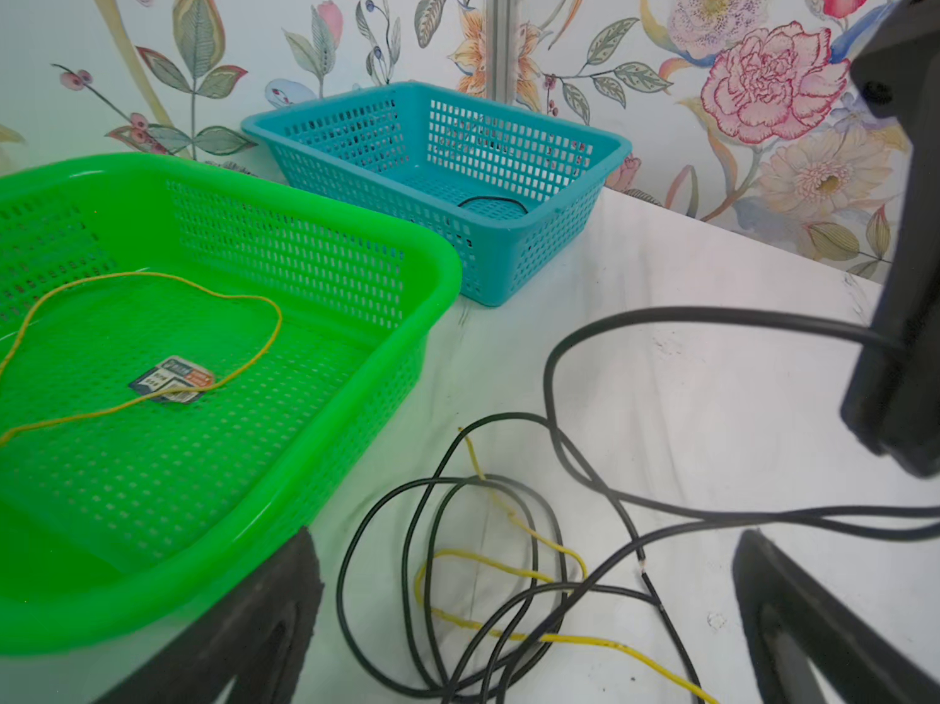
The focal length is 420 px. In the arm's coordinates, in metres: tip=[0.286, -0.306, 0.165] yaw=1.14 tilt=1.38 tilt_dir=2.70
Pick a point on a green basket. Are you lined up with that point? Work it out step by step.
Green basket: pixel (98, 524)
Going straight down, the gripper lands: below the picture
Error right in the picture ≈ -0.227 m
Error up in the picture ≈ 0.075 m
Picture right, in the arm's axes = (cos(yaw), sin(yaw)) = (cos(1.14), sin(1.14)) = (0.418, 0.909)
Picture up, in the arm's axes = (-sin(yaw), cos(yaw)) = (-0.909, 0.418)
Move = error right * picture right + error up * picture up = -0.227 * (0.418, 0.909) + 0.075 * (-0.909, 0.418) = (-0.163, -0.175) m
Goal = tip + move = (0.286, -0.306) + (-0.163, -0.175) = (0.123, -0.481) m
Length of the move = sqrt((-0.163)^2 + (-0.175)^2) = 0.239 m
Lined up (within 0.02 m)? 0.239 >= 0.02, so no
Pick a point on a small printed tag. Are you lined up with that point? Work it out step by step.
Small printed tag: pixel (174, 371)
Going straight down, the gripper lands: below the picture
Error right in the picture ≈ -0.252 m
Error up in the picture ≈ 0.181 m
Picture right, in the arm's axes = (cos(yaw), sin(yaw)) = (cos(1.14), sin(1.14)) = (0.418, 0.909)
Picture up, in the arm's axes = (-sin(yaw), cos(yaw)) = (-0.909, 0.418)
Move = error right * picture right + error up * picture up = -0.252 * (0.418, 0.909) + 0.181 * (-0.909, 0.418) = (-0.270, -0.153) m
Goal = tip + move = (0.286, -0.306) + (-0.270, -0.153) = (0.016, -0.459) m
Length of the move = sqrt((-0.270)^2 + (-0.153)^2) = 0.310 m
Lined up (within 0.02 m)? 0.310 >= 0.02, so no
